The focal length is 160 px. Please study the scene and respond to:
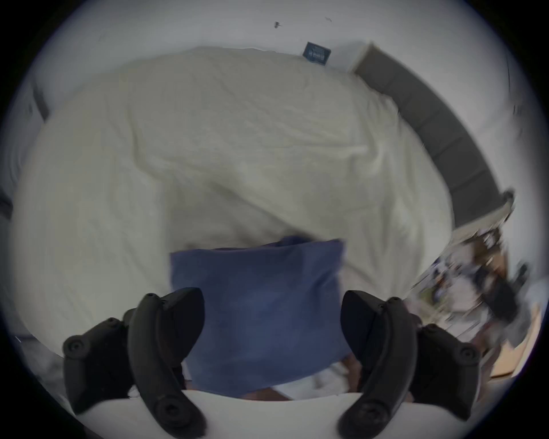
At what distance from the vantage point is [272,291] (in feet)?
0.549

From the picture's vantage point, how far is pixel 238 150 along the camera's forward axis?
258 mm

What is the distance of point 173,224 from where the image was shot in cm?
19.3

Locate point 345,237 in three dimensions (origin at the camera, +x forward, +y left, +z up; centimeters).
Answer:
(27.0, -12.6, -3.1)

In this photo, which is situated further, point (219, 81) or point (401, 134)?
point (401, 134)

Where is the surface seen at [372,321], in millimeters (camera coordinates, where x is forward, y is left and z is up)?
(60, -48, -50)

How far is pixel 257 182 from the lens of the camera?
0.251m

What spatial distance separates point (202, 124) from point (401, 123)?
0.883 m

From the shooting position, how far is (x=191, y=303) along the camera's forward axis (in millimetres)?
80

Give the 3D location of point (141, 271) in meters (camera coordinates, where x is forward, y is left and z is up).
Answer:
(0.161, 0.177, -0.068)

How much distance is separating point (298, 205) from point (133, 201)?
263 mm

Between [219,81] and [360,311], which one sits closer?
[360,311]

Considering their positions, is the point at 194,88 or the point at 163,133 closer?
the point at 163,133

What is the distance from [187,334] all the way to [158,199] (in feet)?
0.655

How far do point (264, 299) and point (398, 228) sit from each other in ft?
1.156

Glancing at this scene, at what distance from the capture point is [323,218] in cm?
26.7

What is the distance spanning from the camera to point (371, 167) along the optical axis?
35.8 centimetres

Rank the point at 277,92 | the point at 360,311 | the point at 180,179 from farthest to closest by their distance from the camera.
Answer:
the point at 277,92 → the point at 180,179 → the point at 360,311

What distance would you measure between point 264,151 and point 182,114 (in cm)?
19.4

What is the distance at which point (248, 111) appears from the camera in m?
0.298

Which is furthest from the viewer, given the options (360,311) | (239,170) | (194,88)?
(194,88)

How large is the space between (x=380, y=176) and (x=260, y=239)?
35.8 cm

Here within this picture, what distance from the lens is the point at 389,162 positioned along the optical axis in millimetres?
404
